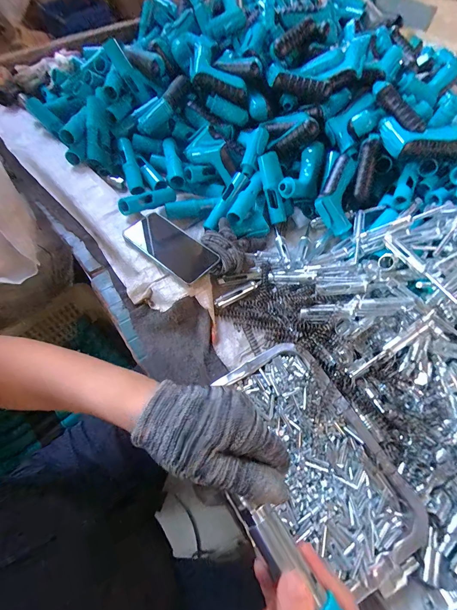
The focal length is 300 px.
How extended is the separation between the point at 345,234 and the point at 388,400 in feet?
0.96

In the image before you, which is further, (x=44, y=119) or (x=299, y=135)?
(x=44, y=119)

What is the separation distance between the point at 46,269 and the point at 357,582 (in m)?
0.89

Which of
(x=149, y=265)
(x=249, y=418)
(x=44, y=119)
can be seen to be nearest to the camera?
(x=249, y=418)

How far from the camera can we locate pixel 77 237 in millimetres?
556

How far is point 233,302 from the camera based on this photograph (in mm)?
483

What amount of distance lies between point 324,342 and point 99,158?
1.861 ft

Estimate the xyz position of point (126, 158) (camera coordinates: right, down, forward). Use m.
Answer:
(-0.207, -0.296, 0.612)

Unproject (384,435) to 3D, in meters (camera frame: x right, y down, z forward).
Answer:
(0.189, 0.159, 0.367)

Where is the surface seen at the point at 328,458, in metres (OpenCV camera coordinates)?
(0.119, 0.182, 0.359)

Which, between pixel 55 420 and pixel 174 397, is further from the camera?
pixel 55 420

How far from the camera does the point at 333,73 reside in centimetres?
57.6

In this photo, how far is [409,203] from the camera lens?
20.25 inches

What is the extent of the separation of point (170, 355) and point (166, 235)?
20.5 centimetres

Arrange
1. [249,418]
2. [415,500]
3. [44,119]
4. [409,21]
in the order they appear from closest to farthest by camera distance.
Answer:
1. [249,418]
2. [415,500]
3. [44,119]
4. [409,21]

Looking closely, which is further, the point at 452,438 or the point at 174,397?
the point at 452,438

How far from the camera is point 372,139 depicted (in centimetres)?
52.2

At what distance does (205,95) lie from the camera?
61.4 cm

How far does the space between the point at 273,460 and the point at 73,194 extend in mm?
538

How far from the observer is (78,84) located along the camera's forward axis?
62.0 cm

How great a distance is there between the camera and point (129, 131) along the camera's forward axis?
610mm

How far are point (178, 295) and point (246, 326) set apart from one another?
0.12 meters

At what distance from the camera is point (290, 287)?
476 millimetres
